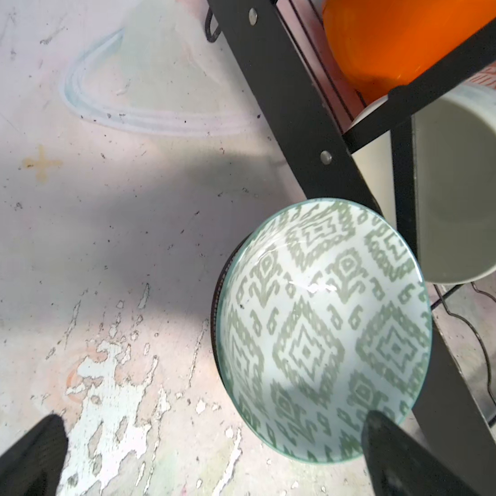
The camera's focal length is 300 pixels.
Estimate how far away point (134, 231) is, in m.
0.21
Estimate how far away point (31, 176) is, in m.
0.20
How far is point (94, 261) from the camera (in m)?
0.20
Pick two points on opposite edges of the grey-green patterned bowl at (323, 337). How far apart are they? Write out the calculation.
True size ≈ 11.3 cm
Edge pixels: (234, 403), (412, 255)
Apparent size = √((412 − 234)² + (403 − 255)²) = 231 px
